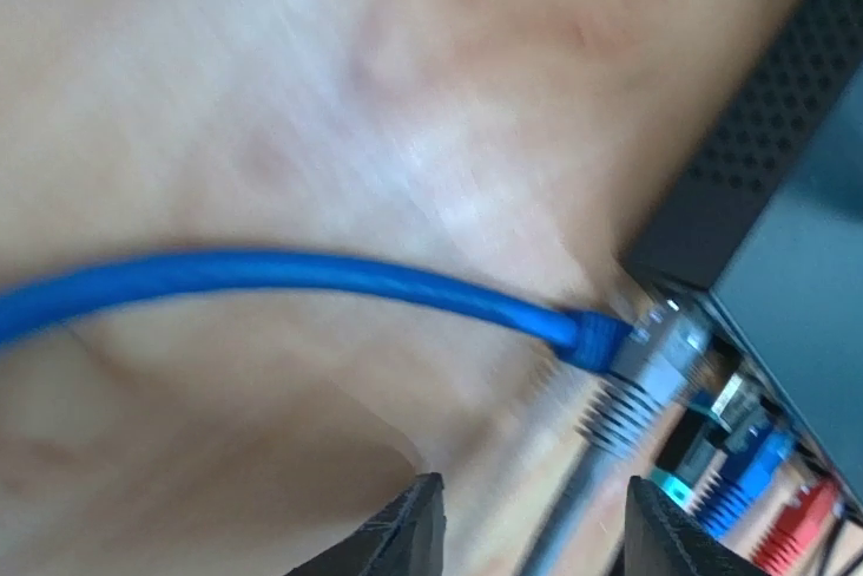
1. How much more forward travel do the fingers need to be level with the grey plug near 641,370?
0.9 inches.
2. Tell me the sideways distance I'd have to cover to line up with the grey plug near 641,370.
Right by 0.8 inches.
